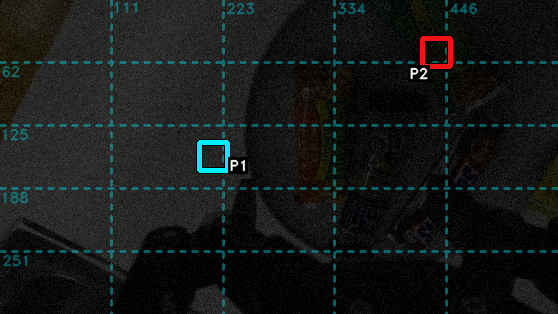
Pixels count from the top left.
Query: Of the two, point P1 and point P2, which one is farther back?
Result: Point P1
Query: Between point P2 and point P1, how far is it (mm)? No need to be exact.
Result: Around 194 millimeters
